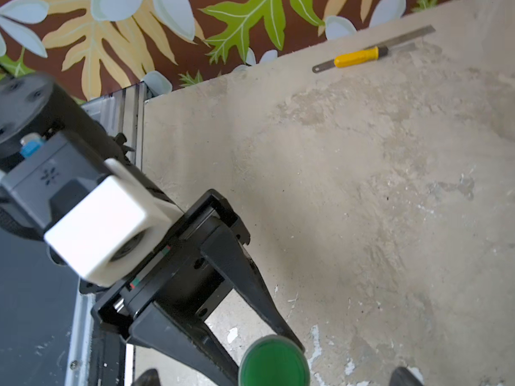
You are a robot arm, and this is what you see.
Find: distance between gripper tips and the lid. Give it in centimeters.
3.8 cm

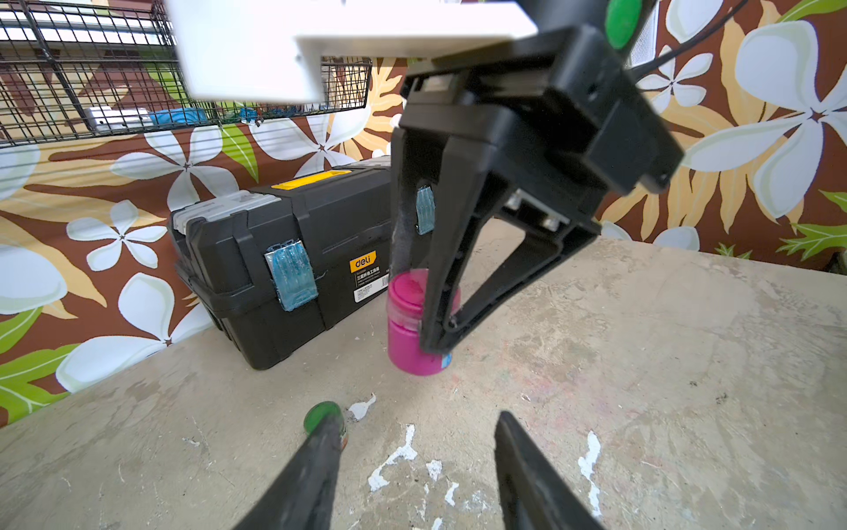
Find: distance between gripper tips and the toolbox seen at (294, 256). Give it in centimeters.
30.8 cm

